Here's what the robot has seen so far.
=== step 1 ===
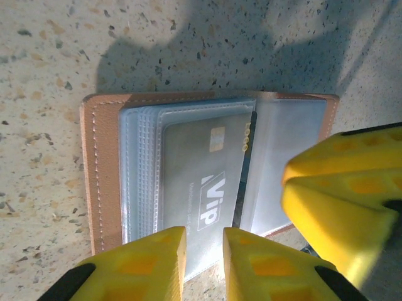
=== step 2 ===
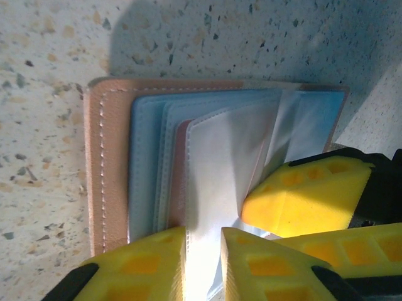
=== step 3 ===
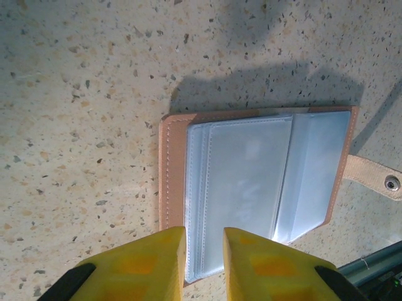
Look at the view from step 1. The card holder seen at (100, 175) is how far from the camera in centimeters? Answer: 8.9 centimeters
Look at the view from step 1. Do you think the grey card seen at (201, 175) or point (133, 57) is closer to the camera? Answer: point (133, 57)
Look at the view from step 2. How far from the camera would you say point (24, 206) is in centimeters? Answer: 6.5 centimeters
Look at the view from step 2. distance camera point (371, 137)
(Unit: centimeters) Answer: 25.9 centimeters
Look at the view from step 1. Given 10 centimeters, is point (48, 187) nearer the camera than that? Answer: yes
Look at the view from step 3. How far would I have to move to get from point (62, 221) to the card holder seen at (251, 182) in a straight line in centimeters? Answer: 9.6 centimeters
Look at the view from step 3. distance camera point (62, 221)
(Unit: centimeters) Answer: 10.3 centimeters
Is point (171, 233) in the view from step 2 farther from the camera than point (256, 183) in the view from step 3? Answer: no
